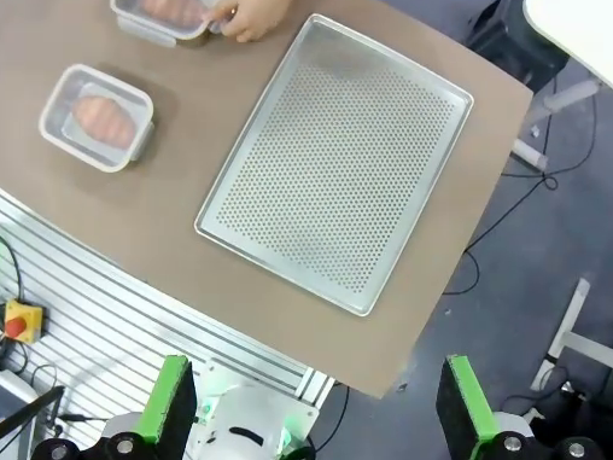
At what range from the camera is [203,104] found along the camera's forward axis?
2.219ft

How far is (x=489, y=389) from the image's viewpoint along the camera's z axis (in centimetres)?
158.8

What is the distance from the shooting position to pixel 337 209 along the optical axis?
2.224ft

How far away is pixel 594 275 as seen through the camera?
1.591 metres

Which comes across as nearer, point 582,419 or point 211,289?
point 211,289

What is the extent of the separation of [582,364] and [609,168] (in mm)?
871

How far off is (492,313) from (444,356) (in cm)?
25.7

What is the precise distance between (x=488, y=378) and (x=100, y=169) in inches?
62.51

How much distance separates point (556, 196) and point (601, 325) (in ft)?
2.055

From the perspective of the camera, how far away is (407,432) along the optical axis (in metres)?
1.584

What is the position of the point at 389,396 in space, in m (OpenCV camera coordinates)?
(0.319, 0.643, 1.584)

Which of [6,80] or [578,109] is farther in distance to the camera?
[578,109]

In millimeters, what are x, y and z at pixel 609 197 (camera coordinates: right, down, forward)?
(1327, -154, 1587)

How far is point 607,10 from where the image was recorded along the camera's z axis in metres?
0.686

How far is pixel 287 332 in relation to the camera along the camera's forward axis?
679mm

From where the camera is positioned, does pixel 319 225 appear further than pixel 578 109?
No

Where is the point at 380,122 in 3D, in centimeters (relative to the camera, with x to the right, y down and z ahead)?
(11.8, -17.2, 67.9)

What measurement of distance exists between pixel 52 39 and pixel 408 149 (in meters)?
0.683

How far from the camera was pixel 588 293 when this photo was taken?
1.590 metres

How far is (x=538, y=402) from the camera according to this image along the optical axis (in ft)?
5.177

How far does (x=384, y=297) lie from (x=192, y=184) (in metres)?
0.354
